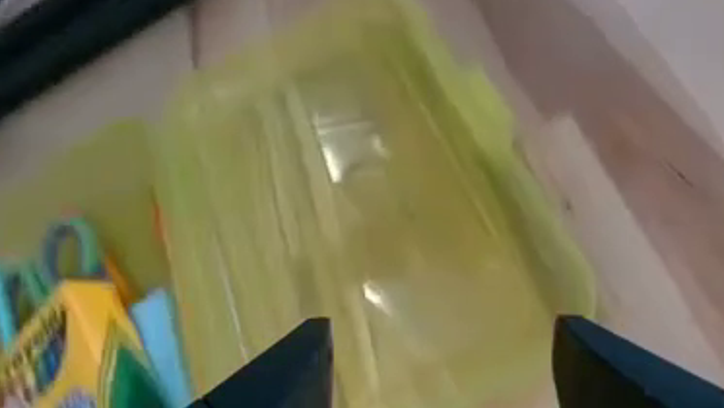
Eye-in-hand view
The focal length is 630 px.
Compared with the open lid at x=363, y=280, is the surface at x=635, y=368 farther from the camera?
No
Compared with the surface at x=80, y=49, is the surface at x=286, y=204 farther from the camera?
No
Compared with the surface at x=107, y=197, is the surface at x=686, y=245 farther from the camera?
No
